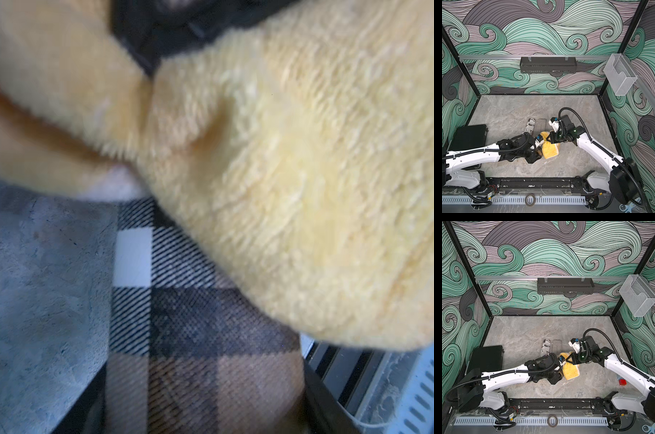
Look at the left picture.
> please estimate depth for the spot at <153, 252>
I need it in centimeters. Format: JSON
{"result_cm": 7.5}
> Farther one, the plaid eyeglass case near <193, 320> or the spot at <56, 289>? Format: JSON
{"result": "spot at <56, 289>"}
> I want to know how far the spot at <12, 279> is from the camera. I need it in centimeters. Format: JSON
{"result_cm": 17.1}
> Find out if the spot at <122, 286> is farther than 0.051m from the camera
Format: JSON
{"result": true}
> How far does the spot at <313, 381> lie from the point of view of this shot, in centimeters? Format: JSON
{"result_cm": 8.0}
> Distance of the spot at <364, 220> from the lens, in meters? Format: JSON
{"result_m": 0.057}
